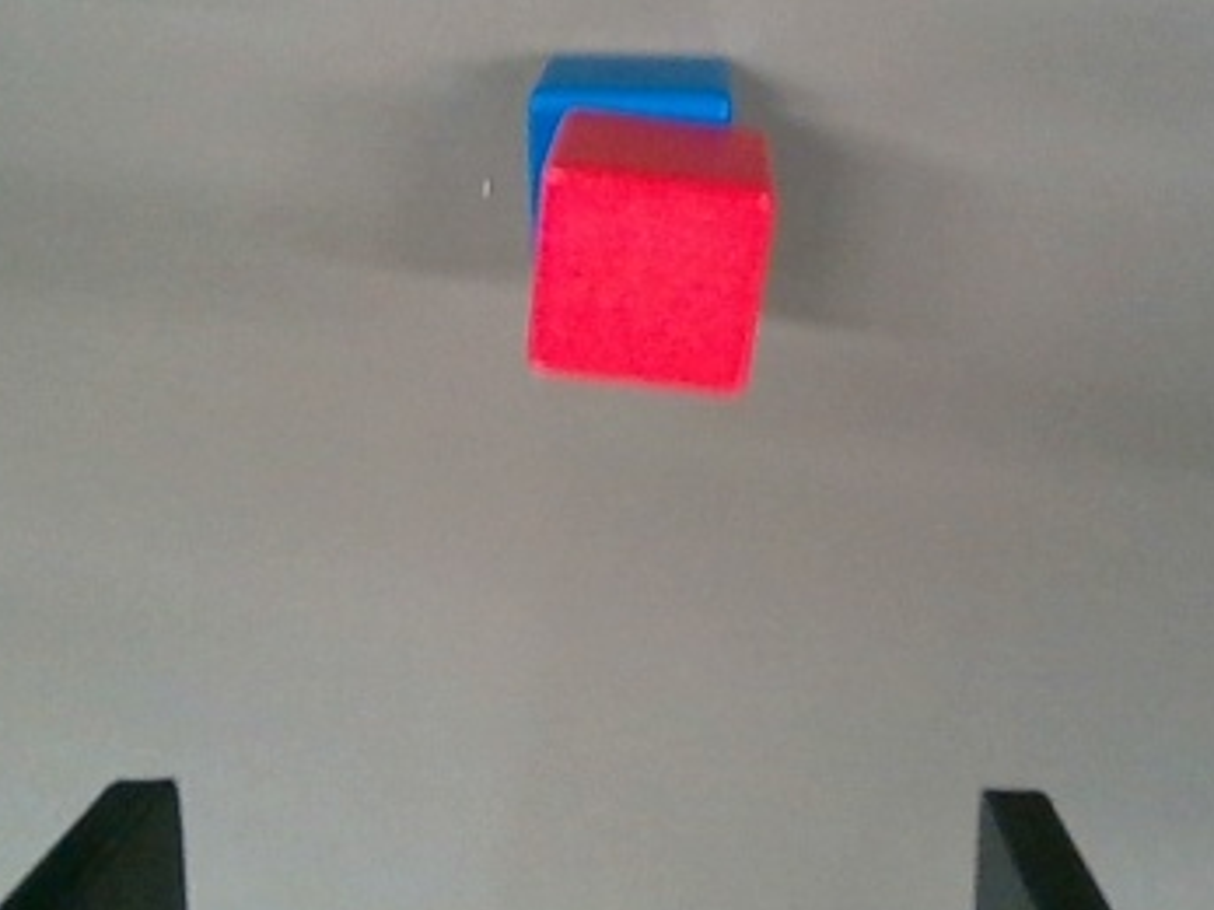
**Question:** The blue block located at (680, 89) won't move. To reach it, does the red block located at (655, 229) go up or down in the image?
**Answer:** up

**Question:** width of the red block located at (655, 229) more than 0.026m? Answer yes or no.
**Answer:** Yes

